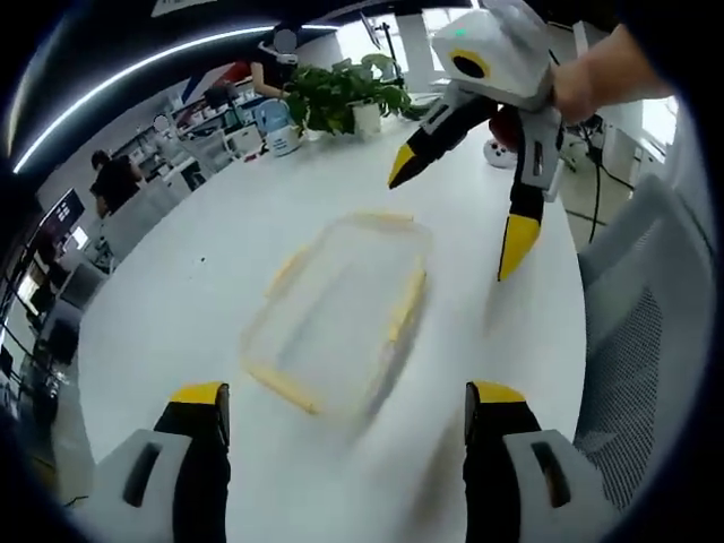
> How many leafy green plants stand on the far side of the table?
There is one leafy green plant.
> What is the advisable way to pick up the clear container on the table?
Grip it gently by the rim
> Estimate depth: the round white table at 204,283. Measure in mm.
346 mm
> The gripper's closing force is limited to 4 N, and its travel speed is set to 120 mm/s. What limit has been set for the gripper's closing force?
4 N
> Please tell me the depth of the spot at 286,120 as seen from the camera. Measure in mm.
661 mm
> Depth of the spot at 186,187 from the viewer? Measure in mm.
2218 mm
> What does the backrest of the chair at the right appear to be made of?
Mesh fabric
